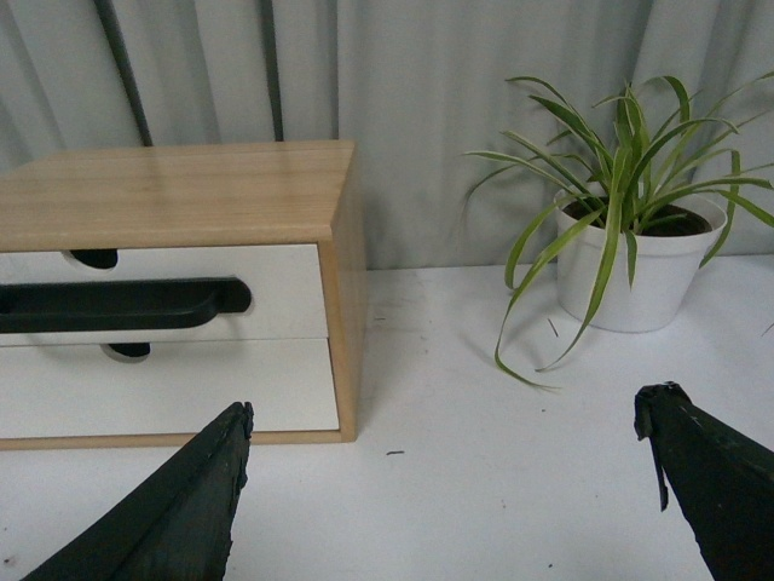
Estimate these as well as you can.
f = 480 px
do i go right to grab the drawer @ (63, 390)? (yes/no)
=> No
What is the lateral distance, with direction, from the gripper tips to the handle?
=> Left: 19.5 cm
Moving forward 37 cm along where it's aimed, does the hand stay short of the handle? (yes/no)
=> No
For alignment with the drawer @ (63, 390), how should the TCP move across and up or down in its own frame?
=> Left: 28.5 cm, then down: 20.3 cm
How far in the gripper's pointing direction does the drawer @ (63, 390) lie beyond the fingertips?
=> 23.4 cm
